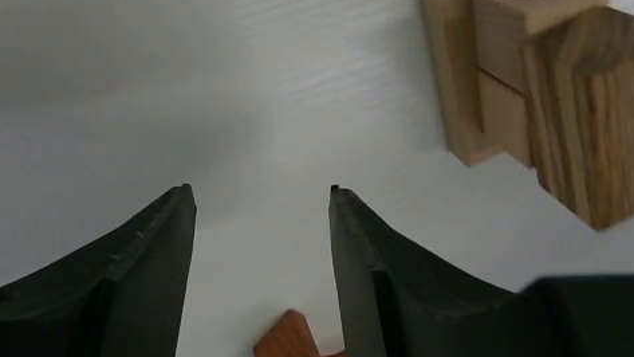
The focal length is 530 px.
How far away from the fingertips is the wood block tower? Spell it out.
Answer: Nine centimetres
